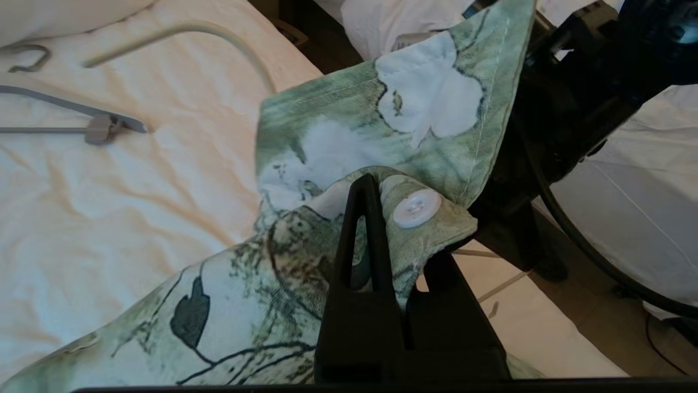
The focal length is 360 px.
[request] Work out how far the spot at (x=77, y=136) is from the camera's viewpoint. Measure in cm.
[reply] 49.3 centimeters
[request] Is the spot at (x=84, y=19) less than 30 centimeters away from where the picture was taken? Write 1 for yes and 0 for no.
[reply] 0
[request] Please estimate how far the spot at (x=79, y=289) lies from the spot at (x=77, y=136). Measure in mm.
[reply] 244 millimeters
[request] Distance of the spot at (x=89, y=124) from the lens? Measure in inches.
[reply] 19.3 inches
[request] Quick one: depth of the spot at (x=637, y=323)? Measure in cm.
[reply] 113.6 centimeters
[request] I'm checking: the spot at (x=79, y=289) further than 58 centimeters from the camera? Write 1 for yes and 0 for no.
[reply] 0
